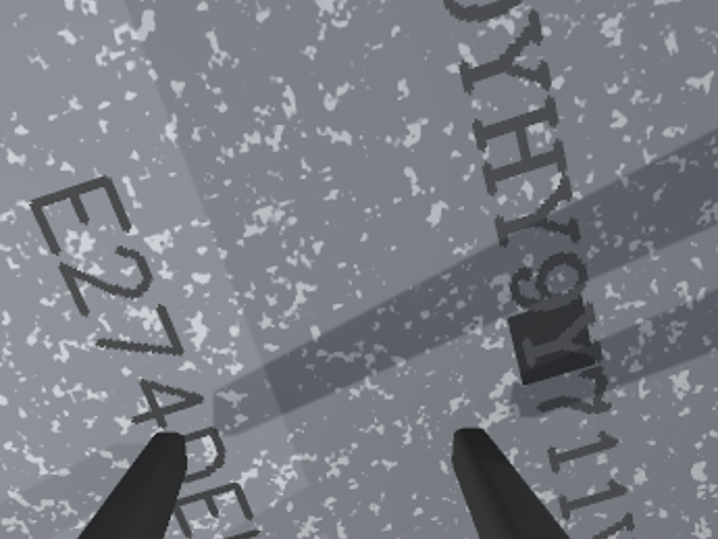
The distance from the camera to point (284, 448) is 11.8 centimeters.
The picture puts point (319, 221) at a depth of 10.6 centimeters.
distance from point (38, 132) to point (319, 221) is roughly 5.3 centimeters
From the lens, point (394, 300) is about 11.2 centimeters away.
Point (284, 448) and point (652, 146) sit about 9.5 centimeters from each other.
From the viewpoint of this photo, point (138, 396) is 11.1 centimeters away.
